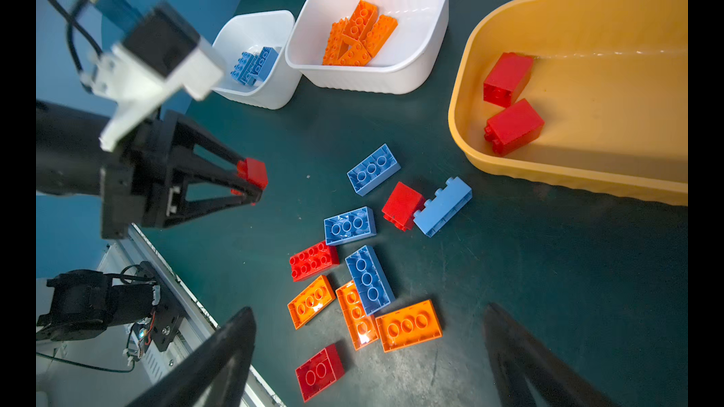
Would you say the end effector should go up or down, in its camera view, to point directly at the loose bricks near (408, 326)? down
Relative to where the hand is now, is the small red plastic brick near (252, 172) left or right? left
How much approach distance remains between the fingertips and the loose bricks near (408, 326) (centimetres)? 9.8
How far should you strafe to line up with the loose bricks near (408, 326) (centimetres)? right by 5.0
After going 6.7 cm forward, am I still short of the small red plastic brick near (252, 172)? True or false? True.
